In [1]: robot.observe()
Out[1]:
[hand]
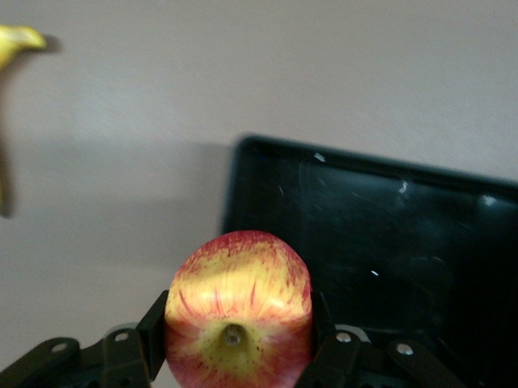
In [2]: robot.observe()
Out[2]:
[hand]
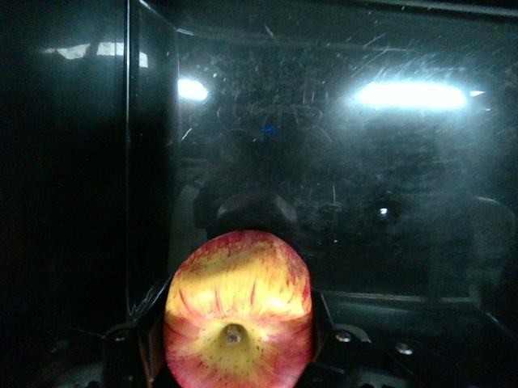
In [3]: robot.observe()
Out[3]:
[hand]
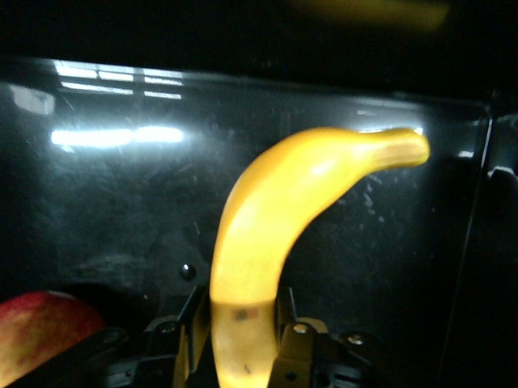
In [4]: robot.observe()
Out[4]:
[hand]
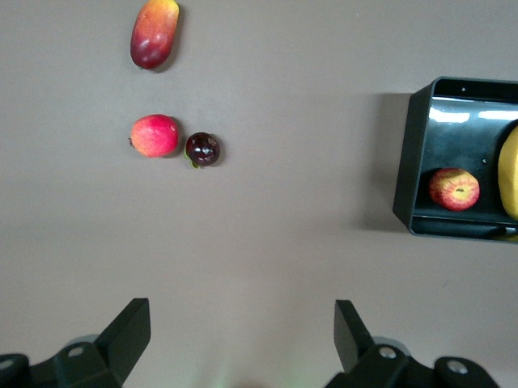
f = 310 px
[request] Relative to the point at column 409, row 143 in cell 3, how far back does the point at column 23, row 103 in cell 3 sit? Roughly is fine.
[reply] 4 centimetres
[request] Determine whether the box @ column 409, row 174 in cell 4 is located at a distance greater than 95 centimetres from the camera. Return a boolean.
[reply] false
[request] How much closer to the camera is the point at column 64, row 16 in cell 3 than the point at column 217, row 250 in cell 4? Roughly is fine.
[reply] 51 centimetres
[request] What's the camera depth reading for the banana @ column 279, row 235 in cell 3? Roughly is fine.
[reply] 13 centimetres
